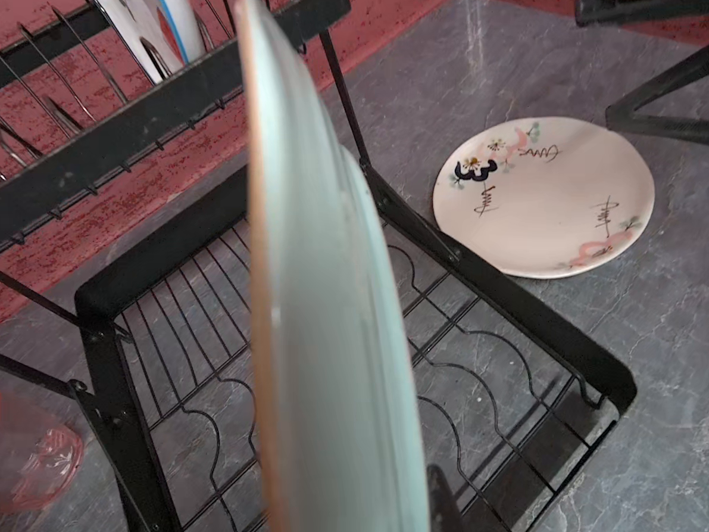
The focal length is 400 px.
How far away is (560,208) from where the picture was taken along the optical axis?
37.1 cm

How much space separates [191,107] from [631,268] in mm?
343

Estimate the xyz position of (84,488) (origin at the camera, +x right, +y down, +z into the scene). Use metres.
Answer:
(-0.235, 0.182, 0.377)

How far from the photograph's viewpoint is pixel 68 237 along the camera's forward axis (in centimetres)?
57.4

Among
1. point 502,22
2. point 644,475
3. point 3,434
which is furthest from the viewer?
point 502,22

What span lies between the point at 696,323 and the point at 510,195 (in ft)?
0.613

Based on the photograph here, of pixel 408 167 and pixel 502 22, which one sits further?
pixel 502 22

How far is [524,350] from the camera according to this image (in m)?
0.315

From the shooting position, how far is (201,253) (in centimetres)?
47.8

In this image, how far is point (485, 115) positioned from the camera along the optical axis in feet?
1.600

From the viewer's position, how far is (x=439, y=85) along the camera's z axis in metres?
0.554

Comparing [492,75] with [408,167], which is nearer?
[408,167]

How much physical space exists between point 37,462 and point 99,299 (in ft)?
0.457

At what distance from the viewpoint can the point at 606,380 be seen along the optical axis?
24.5 centimetres

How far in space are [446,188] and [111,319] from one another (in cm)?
37.3

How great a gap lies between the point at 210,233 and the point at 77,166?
292mm

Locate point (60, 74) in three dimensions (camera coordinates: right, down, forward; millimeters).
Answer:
(-327, -201, 480)

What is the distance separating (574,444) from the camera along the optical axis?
0.268 metres

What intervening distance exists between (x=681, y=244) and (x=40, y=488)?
1.886ft

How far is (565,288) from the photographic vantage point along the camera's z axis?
1.090 ft

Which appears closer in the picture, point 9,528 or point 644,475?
point 644,475

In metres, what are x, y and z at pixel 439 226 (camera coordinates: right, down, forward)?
(0.084, -0.037, 0.386)

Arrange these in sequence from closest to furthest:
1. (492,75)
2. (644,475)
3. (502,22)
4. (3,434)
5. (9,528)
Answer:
1. (644,475)
2. (3,434)
3. (9,528)
4. (492,75)
5. (502,22)
